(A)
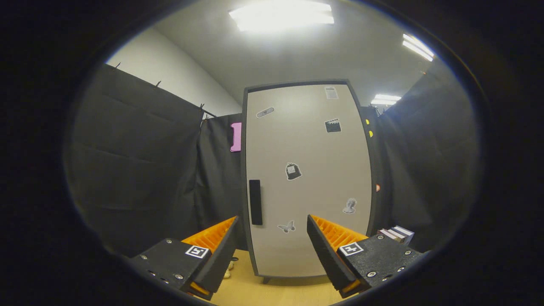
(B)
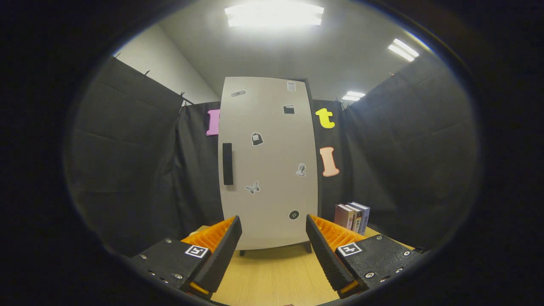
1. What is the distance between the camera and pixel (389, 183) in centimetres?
approx. 79.8 centimetres
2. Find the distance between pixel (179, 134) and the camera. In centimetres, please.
approx. 105.2 centimetres
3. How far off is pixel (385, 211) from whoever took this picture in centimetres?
approx. 76.9 centimetres
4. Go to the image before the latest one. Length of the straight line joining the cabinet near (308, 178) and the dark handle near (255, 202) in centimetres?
approx. 15.3 centimetres
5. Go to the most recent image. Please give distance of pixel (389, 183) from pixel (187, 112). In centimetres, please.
approx. 198.0 centimetres
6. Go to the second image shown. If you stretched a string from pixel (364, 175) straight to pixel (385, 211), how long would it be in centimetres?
approx. 43.3 centimetres
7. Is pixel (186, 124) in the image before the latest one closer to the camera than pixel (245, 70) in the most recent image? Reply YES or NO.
YES
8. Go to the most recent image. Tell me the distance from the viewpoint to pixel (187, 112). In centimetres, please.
approx. 116.3 centimetres
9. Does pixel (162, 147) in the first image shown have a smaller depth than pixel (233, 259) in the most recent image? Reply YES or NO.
NO
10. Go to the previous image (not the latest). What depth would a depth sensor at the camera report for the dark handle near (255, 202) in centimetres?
approx. 34.5 centimetres
